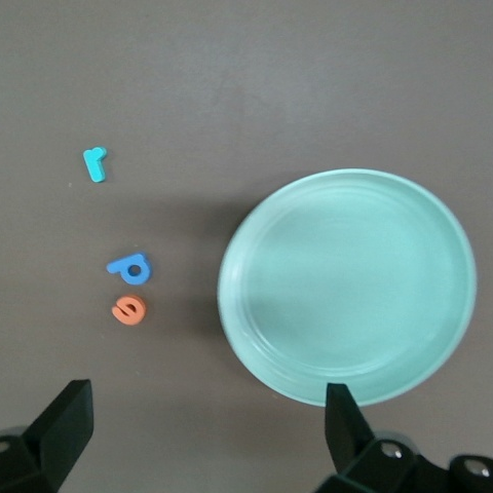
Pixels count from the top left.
How far are the fingers' ends from the blue plate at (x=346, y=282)? (in centimeters) -> 19.8
